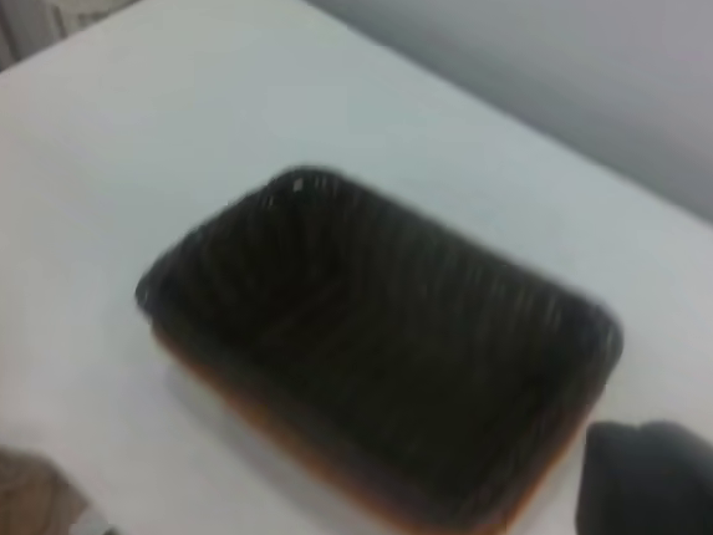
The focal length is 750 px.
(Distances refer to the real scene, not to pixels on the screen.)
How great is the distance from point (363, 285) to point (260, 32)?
39.8cm

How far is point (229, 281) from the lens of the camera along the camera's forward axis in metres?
0.607

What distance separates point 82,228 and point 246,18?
1.135 ft

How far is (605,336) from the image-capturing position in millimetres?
523

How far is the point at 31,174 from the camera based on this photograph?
30.29 inches

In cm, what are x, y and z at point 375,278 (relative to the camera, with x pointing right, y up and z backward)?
(1.6, -0.9, -64.5)

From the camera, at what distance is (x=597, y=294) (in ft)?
2.244

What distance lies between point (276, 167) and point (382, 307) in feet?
0.695

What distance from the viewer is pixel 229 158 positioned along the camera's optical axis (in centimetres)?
78.7

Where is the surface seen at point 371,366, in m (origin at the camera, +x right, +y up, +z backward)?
(0.013, -0.084, -0.639)

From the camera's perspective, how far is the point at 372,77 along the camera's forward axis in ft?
2.810

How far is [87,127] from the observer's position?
809 mm

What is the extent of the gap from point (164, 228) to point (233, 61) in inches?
9.61

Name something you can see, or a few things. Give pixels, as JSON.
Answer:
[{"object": "brown basket", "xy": [322, 477]}, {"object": "black basket", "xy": [383, 340]}]

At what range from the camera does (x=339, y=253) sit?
2.141 feet
